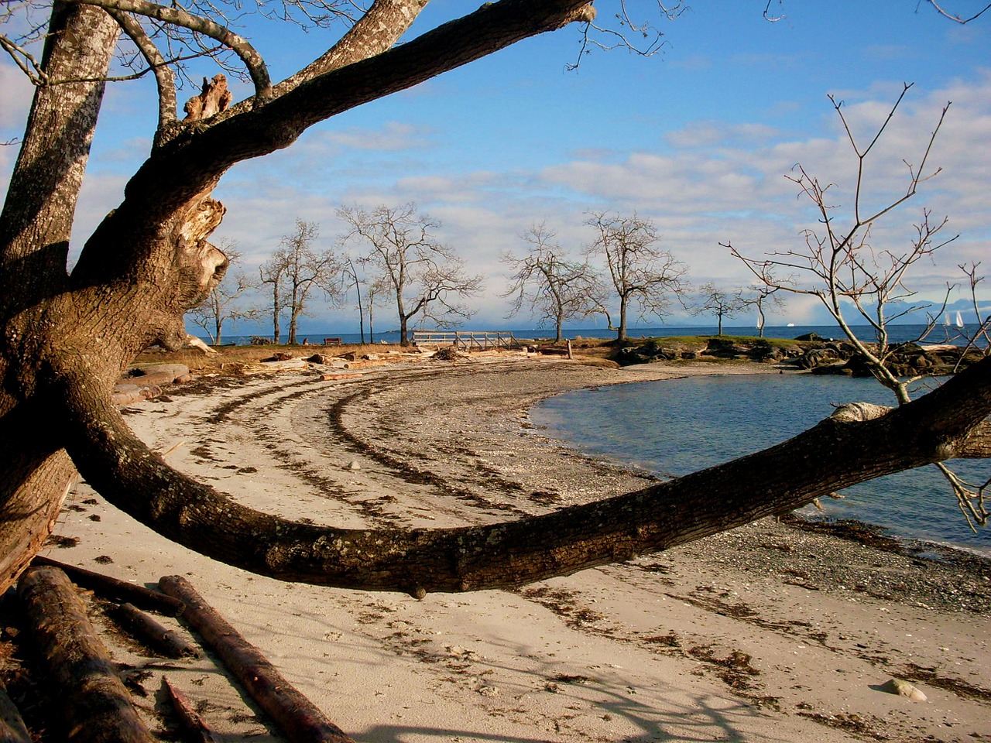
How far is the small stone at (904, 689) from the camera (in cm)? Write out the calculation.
Edges: (883, 683), (927, 698)
Real span ≈ 31.0 cm
Apparent span = √((927 - 883)² + (698 - 683)²) = 46 px
Focal length ≈ 670 px
Depth = focal length · real span / apparent span = 670 · 31.0 / 46 = 451.5 cm
